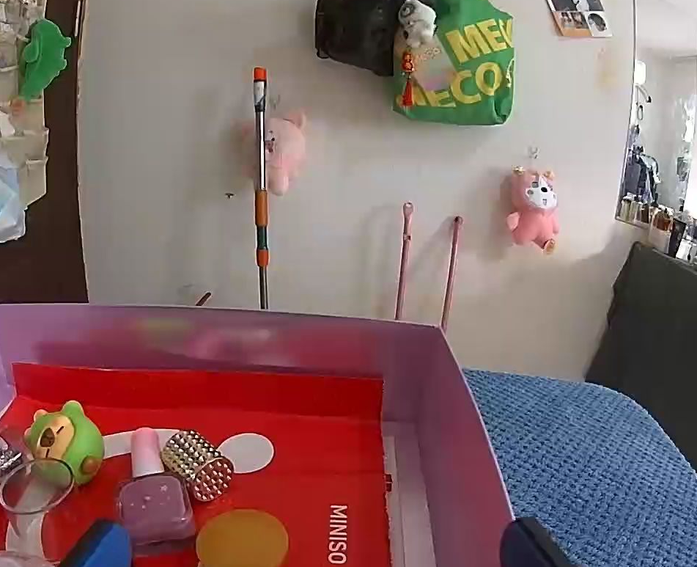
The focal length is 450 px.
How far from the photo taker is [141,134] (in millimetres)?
1254

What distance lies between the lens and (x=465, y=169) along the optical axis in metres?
1.275

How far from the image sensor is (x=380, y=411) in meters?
0.258

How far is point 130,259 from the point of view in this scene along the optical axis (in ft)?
4.522

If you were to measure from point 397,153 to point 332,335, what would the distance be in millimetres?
1103

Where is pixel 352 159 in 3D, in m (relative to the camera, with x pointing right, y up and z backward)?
(0.017, 0.361, -1.273)

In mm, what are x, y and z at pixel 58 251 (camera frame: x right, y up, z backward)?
(-898, 149, -1214)

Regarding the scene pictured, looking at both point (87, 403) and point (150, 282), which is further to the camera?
point (150, 282)

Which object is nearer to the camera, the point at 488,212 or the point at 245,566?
the point at 245,566

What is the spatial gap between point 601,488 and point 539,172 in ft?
3.908

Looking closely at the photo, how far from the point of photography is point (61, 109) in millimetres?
1124

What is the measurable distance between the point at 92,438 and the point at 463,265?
4.149 feet

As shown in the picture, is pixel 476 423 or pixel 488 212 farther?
pixel 488 212

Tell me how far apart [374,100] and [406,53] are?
214 mm

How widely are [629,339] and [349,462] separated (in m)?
1.359

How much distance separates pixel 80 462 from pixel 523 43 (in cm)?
144.0

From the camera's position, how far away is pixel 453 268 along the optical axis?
4.374 ft

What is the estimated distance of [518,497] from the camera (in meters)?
0.216

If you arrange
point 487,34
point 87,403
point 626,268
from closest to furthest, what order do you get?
point 87,403 → point 487,34 → point 626,268

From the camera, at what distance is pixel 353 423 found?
0.834 ft

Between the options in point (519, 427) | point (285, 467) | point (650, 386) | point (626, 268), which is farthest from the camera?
point (626, 268)

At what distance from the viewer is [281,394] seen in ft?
0.843

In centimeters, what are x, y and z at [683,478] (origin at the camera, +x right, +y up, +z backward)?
(24.6, -11.9, -23.5)
